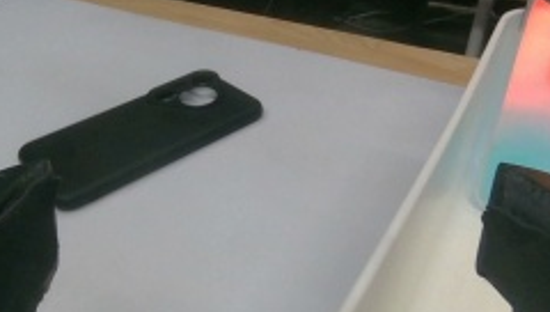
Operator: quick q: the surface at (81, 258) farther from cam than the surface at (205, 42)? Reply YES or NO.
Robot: NO
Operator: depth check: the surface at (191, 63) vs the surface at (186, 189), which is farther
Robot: the surface at (191, 63)
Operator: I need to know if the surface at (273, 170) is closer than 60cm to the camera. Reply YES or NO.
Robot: YES
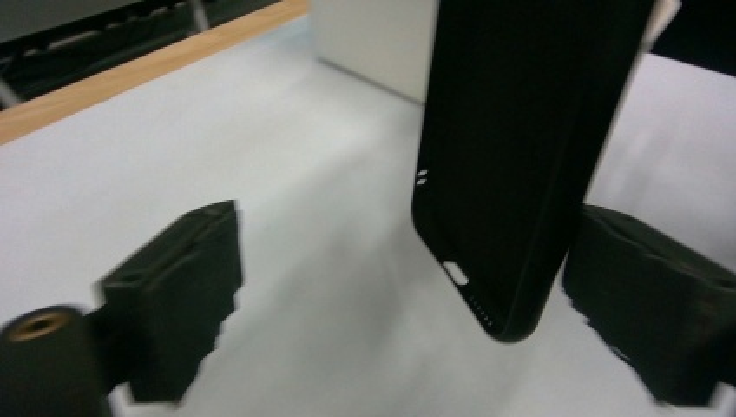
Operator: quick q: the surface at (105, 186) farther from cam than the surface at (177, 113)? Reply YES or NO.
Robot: NO
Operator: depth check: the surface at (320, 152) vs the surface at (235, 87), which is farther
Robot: the surface at (235, 87)
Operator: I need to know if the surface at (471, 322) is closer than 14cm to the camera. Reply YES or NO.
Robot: NO
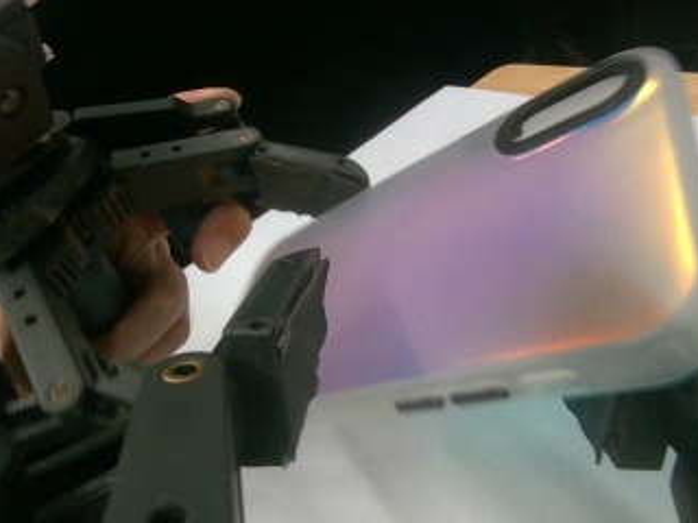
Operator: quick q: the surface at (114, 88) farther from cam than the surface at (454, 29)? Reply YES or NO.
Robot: NO
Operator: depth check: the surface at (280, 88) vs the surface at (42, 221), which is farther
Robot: the surface at (280, 88)
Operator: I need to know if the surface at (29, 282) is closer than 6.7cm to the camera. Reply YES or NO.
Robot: NO
